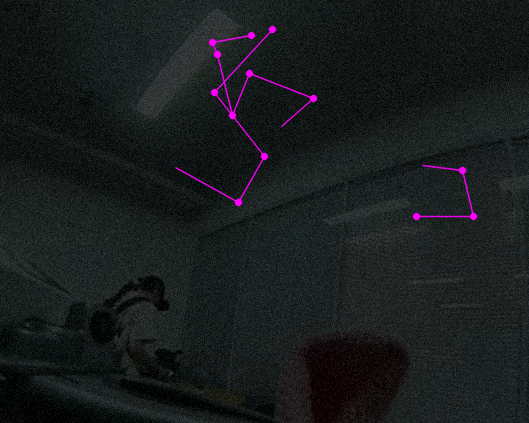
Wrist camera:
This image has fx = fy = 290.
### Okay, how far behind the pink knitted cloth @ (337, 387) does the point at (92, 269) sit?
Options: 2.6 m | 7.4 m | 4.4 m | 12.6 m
2.6 m

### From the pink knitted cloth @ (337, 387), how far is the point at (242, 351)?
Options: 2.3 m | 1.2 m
2.3 m

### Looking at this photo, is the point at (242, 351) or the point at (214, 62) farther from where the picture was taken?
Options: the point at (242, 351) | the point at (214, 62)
the point at (214, 62)

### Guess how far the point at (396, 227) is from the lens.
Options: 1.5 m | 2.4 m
1.5 m

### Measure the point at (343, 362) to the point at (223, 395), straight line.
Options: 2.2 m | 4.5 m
2.2 m

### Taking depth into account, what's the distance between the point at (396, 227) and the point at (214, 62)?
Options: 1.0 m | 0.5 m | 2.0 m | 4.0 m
2.0 m

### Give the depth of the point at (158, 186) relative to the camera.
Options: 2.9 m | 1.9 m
2.9 m

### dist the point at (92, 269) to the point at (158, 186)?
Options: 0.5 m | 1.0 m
1.0 m

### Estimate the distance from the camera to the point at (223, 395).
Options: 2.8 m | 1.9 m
1.9 m

